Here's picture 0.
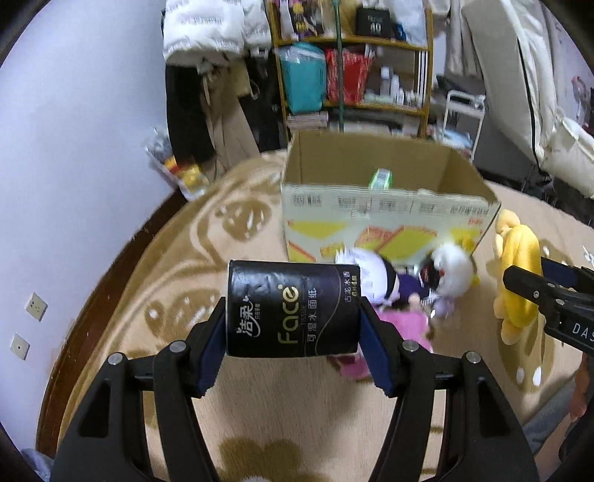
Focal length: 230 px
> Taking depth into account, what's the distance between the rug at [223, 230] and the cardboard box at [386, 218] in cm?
25.2 centimetres
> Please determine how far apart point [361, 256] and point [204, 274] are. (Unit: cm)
21.1 centimetres
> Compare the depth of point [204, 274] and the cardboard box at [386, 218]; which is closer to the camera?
the cardboard box at [386, 218]
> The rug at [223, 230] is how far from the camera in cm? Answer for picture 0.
35.7 centimetres
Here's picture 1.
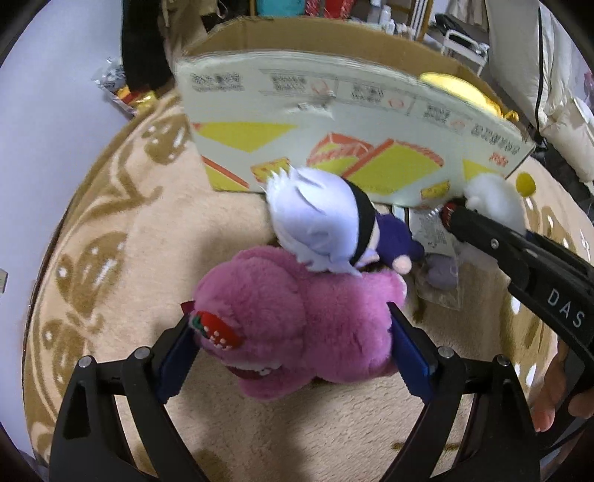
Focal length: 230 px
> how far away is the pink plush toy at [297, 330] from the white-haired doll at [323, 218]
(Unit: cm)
5.1 centimetres
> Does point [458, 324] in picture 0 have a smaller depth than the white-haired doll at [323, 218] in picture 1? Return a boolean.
false
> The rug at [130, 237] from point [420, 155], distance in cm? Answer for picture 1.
23.4 centimetres
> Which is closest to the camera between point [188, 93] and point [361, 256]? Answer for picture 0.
point [361, 256]
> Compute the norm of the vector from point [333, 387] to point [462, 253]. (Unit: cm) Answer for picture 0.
18.8 centimetres
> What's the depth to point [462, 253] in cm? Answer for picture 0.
19.2 centimetres
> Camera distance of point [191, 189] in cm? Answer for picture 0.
104.6 centimetres
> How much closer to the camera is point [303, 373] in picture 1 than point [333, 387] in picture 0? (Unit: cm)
9.3 centimetres
